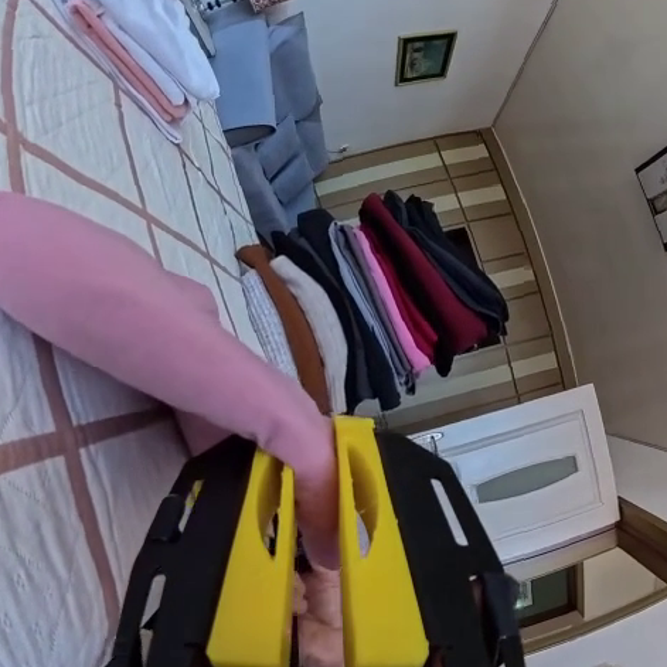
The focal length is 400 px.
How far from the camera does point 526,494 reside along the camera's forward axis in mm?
2111

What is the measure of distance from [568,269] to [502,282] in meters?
0.687

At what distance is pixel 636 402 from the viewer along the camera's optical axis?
2675 mm

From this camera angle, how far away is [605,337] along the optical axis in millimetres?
3021

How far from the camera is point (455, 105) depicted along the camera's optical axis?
3.500 meters

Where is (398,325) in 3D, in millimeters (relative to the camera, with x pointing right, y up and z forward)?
(110, 16, 676)

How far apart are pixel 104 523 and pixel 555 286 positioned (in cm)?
427.7

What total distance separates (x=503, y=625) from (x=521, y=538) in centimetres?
254.7

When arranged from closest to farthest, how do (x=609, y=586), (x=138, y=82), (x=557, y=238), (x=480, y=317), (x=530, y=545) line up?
(x=138, y=82) < (x=480, y=317) < (x=530, y=545) < (x=609, y=586) < (x=557, y=238)

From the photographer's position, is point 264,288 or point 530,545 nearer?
point 264,288

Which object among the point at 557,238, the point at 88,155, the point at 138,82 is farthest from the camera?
the point at 557,238

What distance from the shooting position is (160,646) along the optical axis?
0.049 metres

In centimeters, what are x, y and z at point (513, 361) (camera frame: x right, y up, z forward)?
(181.3, -22.3, 380.9)

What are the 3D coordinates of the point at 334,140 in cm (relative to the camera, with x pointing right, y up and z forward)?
(3.7, 190.2, 375.5)

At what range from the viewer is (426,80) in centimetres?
304.5

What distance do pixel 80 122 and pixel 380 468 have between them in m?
0.371

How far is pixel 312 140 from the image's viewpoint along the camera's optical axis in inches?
126.39

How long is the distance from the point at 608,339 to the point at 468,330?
3128 millimetres

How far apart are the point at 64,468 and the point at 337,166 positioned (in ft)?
14.306

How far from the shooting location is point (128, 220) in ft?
1.086

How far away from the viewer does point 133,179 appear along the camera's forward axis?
1.206 ft

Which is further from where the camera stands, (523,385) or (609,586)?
(523,385)

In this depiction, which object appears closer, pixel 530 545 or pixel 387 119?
pixel 530 545
